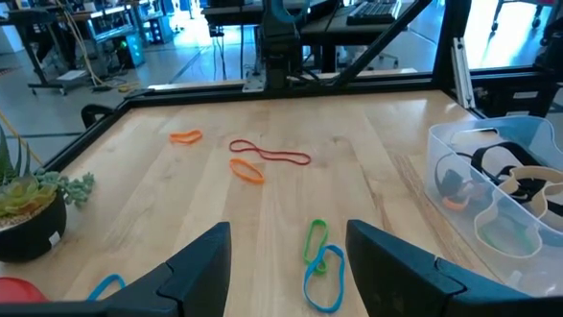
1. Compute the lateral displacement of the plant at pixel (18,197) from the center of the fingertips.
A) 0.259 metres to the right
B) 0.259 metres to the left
B
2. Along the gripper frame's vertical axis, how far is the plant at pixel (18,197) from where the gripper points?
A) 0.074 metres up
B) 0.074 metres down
B
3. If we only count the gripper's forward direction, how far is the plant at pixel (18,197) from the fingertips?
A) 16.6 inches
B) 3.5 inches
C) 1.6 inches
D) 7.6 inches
D
